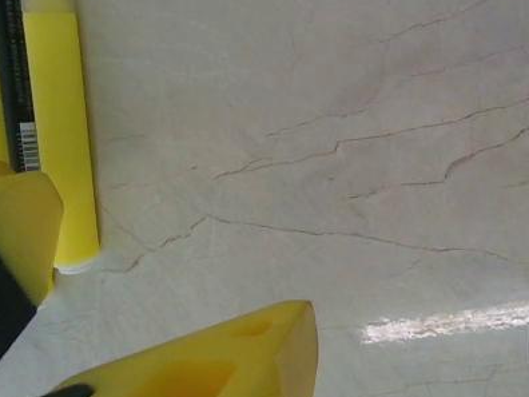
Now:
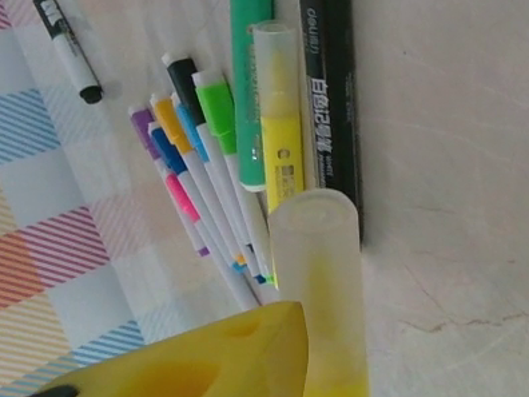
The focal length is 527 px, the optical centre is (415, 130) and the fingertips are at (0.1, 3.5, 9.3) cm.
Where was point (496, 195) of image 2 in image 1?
[177, 109]
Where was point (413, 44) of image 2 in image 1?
out of view
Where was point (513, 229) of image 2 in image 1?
[193, 136]
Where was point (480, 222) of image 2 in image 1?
[166, 138]
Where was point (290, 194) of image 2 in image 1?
out of view
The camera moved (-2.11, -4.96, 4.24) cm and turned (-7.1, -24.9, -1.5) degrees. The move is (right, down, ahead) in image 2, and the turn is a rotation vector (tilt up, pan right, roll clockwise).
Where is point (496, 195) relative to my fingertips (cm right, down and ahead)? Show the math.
Match in image 1: (177, 109)
Lens distortion: small
With the camera's turn undone = (177, 109) rotated by (7.1, 24.9, 1.5) degrees = (421, 44)
Disparity in y = 44 - 195 = -151 px
Pixels from centre = 44 - 130 = -86 px
Depth = (focal length · move down - pixels from centre · move ahead) / disparity = (527 · (-4.96) - (-86) · 4.24) / (-151) = (-2613.92 - (-364.64)) / (-151) = -2249.28 / (-151) = 14.9 cm
Right of the camera = (x - centre x) · depth / focal length = (496 - 415) · 14.9 / 527 = 2.3 cm
Down from the camera = (y - centre y) · depth / focal length = (195 - 130) · 14.9 / 527 = 1.8 cm
Offset = (right, down, depth) - fingertips = (2.3, 1.8, 14.9) - (0.1, 3.5, 9.3) = (2.2, -1.7, 5.6) cm
Between the fingers? no
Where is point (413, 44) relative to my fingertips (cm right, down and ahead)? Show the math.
Match in image 1: out of view, so can't triangulate
Estimated depth ≈ 15.3 cm
Right of the camera = (x - centre x) · depth / focal length = (413 - 415) · 15.3 / 527 = -0.1 cm
Down from the camera = (y - centre y) · depth / focal length = (44 - 130) · 15.3 / 527 = -2.5 cm
Offset = (right, down, depth) - fingertips = (-0.1, -2.5, 15.3) - (0.1, 3.5, 9.3) = (-0.2, -6.0, 6.0) cm
Between the fingers? no
